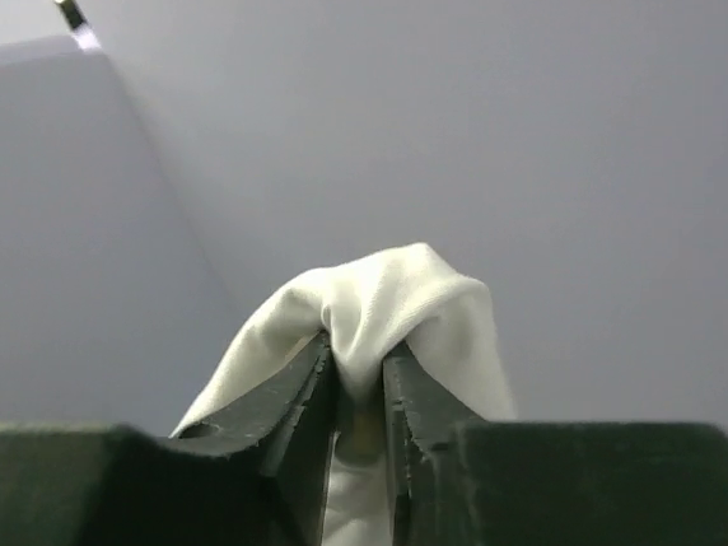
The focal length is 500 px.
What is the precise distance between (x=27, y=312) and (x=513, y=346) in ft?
2.307

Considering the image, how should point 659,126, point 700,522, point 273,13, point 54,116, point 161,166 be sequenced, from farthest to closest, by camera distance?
point 161,166
point 54,116
point 273,13
point 659,126
point 700,522

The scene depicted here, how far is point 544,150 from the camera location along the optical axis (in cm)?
50.7

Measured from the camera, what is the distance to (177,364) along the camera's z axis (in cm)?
92.5

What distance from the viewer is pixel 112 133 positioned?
85.0cm

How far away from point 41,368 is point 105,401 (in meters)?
0.113

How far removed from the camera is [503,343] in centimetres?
66.7

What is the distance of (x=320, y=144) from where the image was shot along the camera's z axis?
66.9 cm

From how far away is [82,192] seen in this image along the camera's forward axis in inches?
31.88

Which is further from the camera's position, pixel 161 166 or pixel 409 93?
pixel 161 166

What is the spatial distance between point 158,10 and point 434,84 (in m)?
0.428

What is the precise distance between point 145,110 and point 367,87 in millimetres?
450

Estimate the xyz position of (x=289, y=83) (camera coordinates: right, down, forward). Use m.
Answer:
(-0.095, -0.243, 0.642)

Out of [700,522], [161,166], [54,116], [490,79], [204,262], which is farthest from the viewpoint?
[204,262]

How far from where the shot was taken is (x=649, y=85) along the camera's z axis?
0.426 meters

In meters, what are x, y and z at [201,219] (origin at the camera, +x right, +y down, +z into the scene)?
(-0.296, -0.098, 0.921)

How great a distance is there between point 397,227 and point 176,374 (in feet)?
1.725

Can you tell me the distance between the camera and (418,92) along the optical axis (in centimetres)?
55.1

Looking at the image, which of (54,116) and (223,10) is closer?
(223,10)

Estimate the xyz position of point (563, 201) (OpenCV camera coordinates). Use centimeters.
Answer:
(21.1, -7.5, 52.3)

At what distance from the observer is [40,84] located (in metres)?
0.771

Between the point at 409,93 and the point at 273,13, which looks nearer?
the point at 409,93

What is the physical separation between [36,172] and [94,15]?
0.262 m
